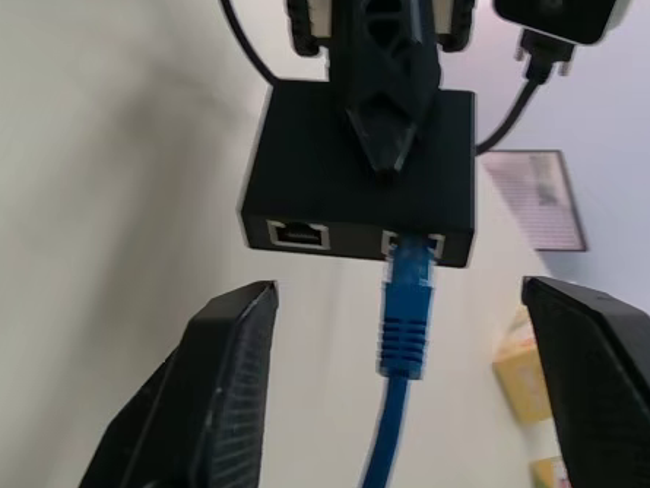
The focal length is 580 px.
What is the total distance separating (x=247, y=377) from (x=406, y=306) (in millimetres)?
53

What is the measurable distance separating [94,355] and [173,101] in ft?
0.43

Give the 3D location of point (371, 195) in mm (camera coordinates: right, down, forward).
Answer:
(11, -11, 134)

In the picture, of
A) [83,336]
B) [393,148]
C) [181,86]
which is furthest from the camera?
[181,86]

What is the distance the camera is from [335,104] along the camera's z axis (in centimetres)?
14.5

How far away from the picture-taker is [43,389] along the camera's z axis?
6.65 inches

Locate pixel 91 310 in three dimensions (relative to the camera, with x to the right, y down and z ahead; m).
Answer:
(-0.077, 0.022, 0.191)

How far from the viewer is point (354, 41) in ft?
0.45

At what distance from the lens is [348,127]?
0.452ft

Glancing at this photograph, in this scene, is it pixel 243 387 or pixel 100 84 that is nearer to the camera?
pixel 243 387

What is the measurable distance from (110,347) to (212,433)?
14.2 cm

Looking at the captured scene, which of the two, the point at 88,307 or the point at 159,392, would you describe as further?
the point at 88,307

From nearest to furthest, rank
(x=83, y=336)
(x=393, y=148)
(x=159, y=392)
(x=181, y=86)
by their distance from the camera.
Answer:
(x=159, y=392)
(x=393, y=148)
(x=83, y=336)
(x=181, y=86)

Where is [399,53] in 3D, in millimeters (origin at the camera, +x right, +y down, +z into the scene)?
(18, -46, 138)

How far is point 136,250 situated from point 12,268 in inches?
1.91

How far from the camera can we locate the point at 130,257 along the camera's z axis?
0.21 metres

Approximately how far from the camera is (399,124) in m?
0.14

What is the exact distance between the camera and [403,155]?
0.13 meters

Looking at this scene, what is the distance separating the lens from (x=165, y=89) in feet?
0.88

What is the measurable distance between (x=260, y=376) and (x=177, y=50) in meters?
0.24

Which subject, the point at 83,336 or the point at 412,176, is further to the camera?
the point at 83,336

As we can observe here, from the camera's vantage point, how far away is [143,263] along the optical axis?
21.8 cm

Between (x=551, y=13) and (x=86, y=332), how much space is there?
0.590 ft
